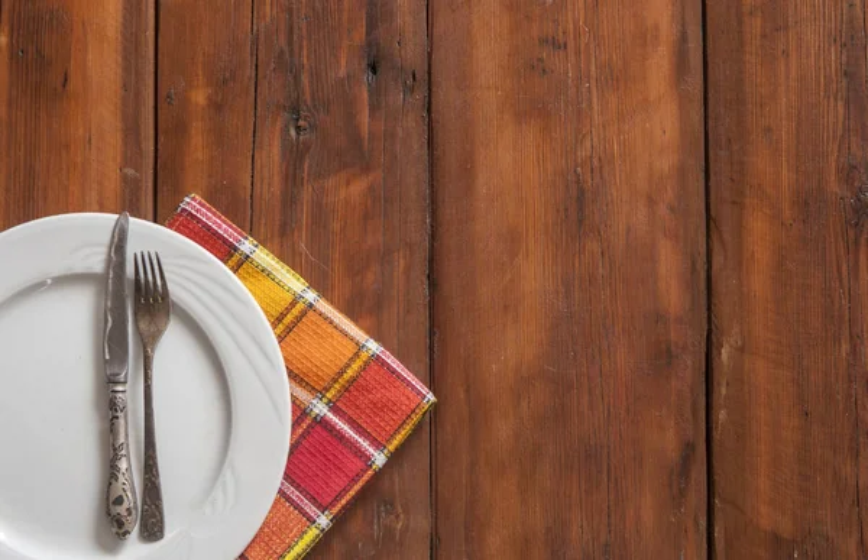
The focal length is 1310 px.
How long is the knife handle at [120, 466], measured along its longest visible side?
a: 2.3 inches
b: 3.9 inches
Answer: b: 3.9 inches
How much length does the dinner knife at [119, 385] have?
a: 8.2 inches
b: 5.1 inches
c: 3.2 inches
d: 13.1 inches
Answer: a: 8.2 inches
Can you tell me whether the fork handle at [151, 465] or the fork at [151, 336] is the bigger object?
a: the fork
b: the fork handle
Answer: a: the fork
